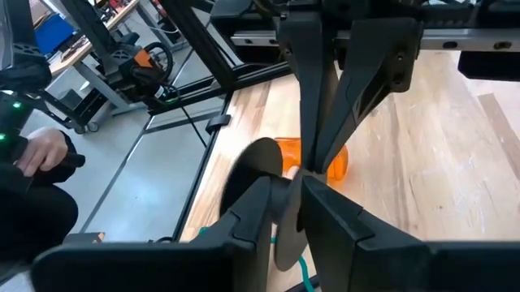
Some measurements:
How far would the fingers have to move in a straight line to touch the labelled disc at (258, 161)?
Approximately 2in.

